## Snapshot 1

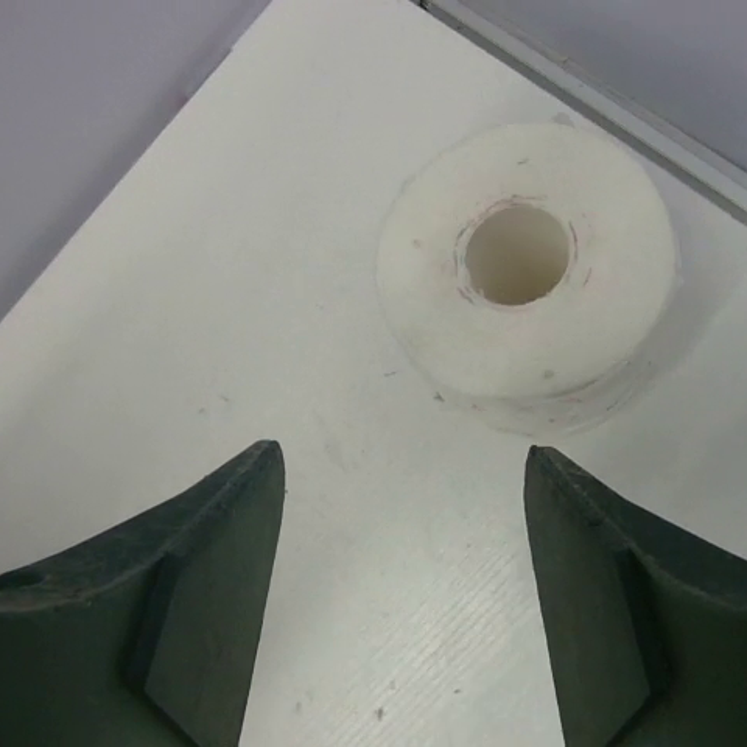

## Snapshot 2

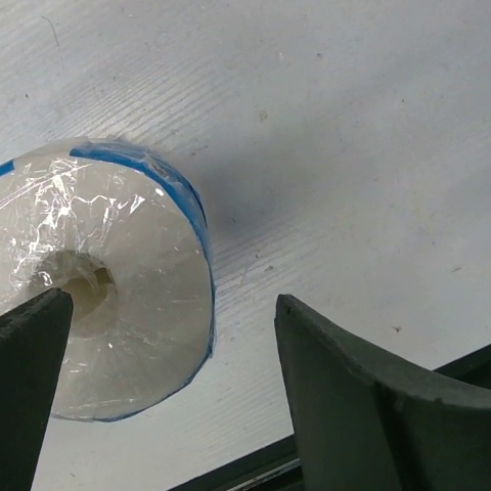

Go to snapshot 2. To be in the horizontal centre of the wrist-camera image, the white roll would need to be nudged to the right.
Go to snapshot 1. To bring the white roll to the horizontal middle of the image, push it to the left.
